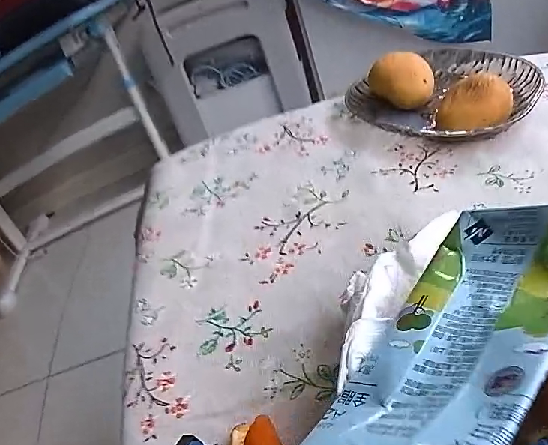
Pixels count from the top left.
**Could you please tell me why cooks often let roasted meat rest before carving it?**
Resting helps the meat keep more of its juices when it is cut.

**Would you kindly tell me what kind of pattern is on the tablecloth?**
The tablecloth has a pattern of small flowers and leafy branches.

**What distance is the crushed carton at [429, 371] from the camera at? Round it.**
~11cm

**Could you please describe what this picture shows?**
A table with a floral cloth holds a glass dish with two yellow-orange fruits and a light blue and green printed package, with a tiled floor visible to the left.

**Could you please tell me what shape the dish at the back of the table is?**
The dish is rounded and shallow, and looks oval from this angle.

